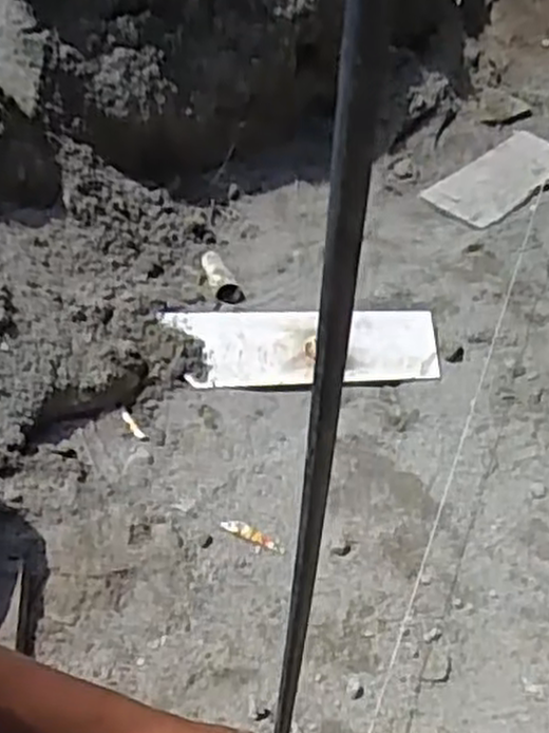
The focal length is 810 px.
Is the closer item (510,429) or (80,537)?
(80,537)

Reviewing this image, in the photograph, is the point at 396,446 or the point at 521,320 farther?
the point at 521,320

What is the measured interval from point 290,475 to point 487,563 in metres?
0.204

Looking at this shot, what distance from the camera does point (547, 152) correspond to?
119.1cm

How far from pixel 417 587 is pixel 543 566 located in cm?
12.3

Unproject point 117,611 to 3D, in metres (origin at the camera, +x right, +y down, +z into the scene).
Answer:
(-0.130, 0.207, 0.676)

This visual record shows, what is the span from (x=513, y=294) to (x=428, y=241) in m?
0.144

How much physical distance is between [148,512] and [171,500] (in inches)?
0.99

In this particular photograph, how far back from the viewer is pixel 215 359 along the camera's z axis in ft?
2.899

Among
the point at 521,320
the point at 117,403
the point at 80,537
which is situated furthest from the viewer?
the point at 521,320

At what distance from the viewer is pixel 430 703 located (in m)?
0.636

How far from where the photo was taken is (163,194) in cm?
104.0

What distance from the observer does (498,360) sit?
904 millimetres

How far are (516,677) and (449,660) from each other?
0.188ft

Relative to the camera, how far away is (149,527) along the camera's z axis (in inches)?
28.86

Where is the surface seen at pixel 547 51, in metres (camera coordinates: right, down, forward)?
(0.472, -0.536, 1.421)

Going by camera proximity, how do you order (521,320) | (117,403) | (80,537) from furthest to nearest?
(521,320), (117,403), (80,537)

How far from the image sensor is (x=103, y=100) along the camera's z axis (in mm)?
987

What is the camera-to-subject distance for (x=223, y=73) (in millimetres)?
1054

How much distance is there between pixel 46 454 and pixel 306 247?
45.0cm

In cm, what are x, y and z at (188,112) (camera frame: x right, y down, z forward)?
(-10.4, -31.2, 104.7)

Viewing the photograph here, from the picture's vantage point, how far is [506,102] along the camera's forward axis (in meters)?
1.263

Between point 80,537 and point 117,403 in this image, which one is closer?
point 80,537
